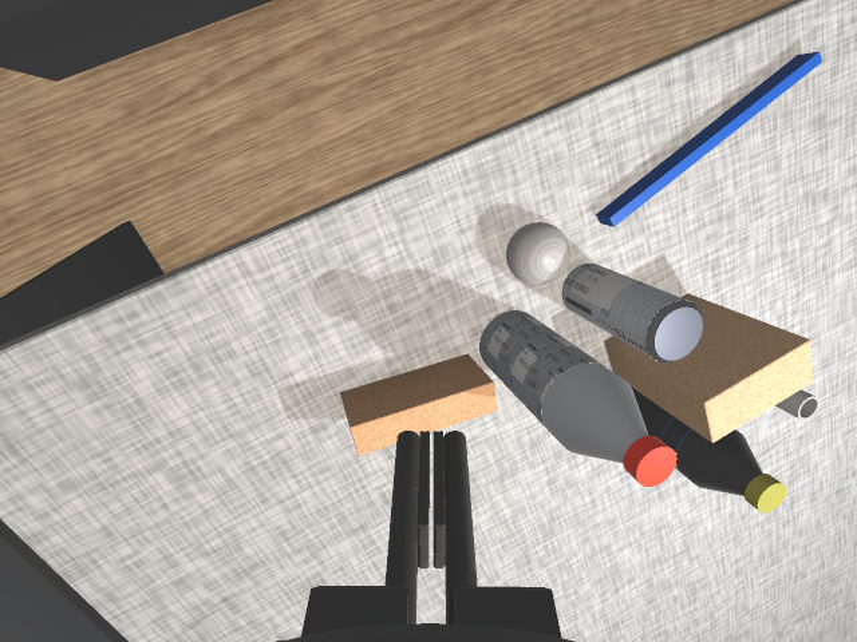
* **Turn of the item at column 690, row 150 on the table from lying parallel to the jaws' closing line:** 35 degrees
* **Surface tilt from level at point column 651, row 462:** 1 degree
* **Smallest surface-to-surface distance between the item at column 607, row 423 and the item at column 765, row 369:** 3.1 in
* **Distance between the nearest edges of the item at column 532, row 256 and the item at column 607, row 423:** 1.4 in
